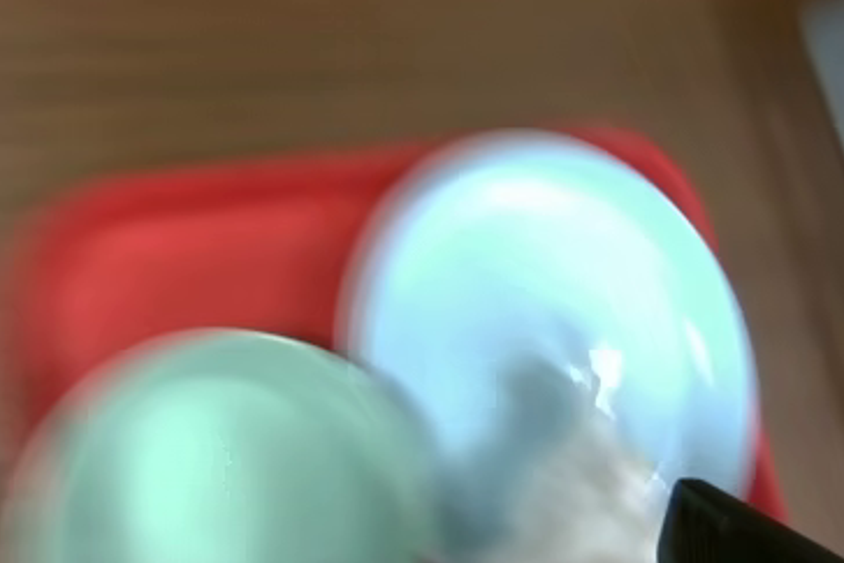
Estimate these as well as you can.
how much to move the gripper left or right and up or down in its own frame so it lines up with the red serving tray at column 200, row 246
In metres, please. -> You'd move 0.041 m left and 0.050 m down.
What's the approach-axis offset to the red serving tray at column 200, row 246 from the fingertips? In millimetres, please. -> Around 181 mm forward.
